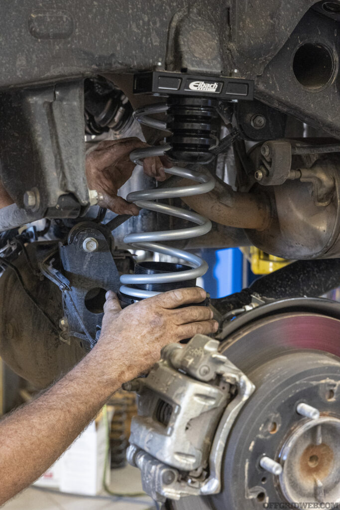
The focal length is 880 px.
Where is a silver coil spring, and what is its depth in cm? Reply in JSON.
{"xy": [166, 209], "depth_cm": 133.0}
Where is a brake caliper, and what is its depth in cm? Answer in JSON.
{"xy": [185, 419], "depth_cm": 114.4}
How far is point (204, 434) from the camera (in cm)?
117.7
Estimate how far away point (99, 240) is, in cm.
141.6
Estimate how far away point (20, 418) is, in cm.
121.1
